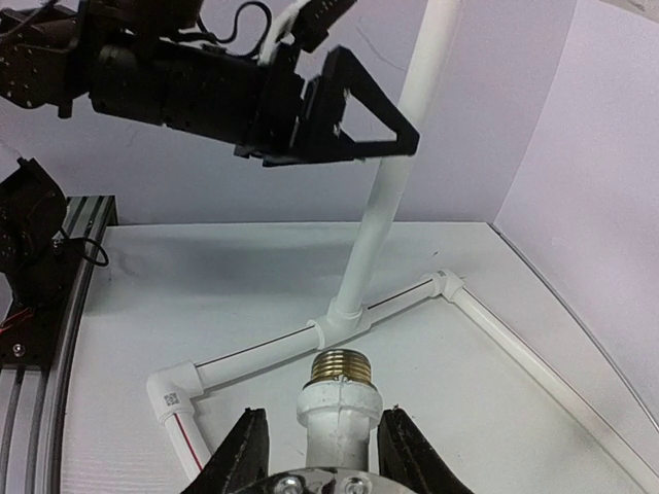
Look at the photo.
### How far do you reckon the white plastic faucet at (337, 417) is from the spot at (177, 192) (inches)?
About 18.6 in.

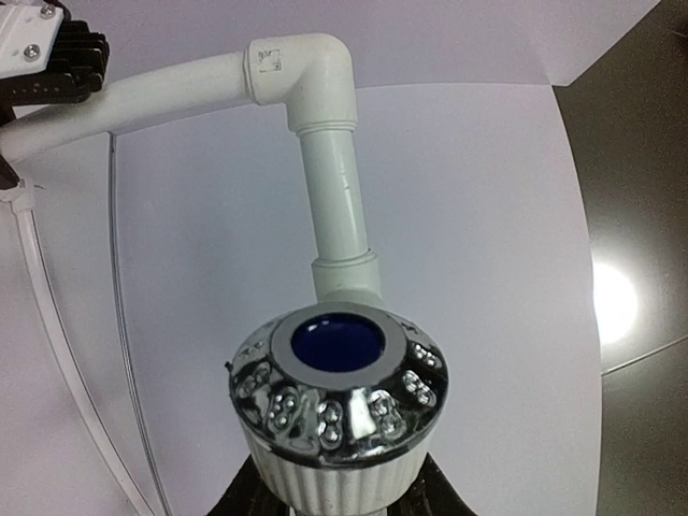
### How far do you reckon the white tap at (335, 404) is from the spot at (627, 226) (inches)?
About 36.9 in.

